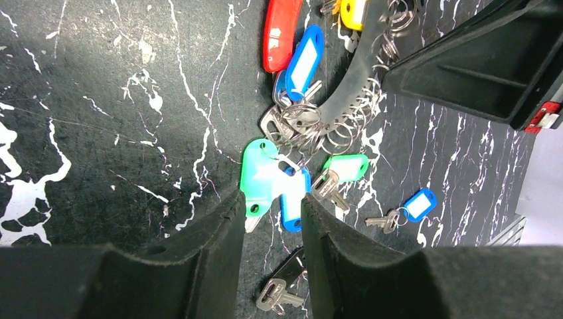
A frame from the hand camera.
### Measuring sideways from the key near (386, 222), which edge of the frame, right or left, could a ruler reach only in the longest distance?
left

### To focus on the blue tag near (305, 59) instead of the key near (386, 222), should a photographer set the lens nearer or farther?
nearer

### If the key near (386, 222) and the blue tag near (305, 59) swapped places, would the key near (386, 222) look smaller to the camera afterward?
no

### If the gripper slid straight sideways into the yellow tag near (354, 14), which side of the yellow tag near (354, 14), as the camera sees it, would take the hit, left or right?
left

### If I nudge the key near (386, 222) horizontally to decrease its separation from the gripper, does it move right or left?
left

